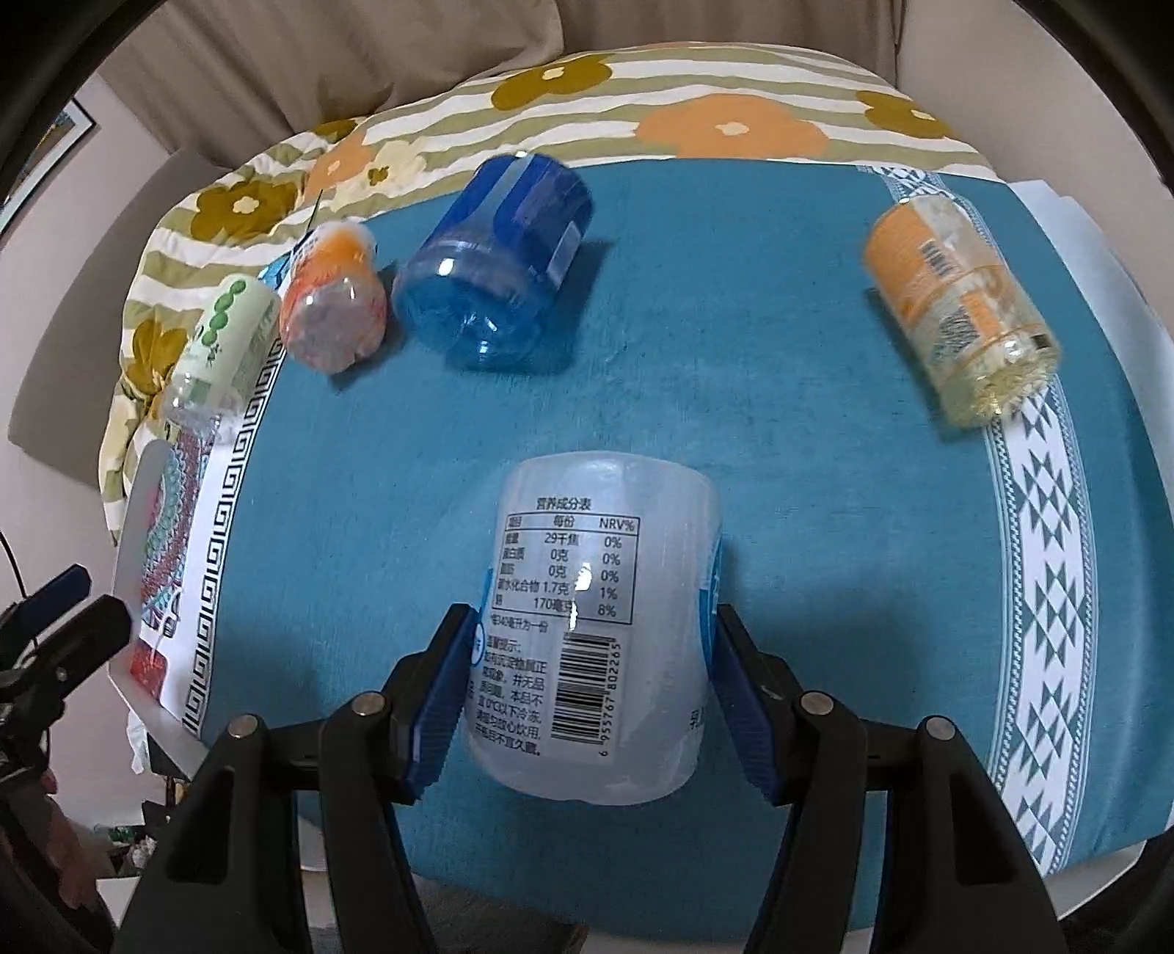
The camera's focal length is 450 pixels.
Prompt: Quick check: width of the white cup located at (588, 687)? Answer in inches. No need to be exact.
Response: 2 inches

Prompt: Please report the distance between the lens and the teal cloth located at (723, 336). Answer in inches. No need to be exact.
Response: 7 inches

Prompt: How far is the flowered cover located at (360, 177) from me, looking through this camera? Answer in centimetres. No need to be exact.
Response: 69 centimetres

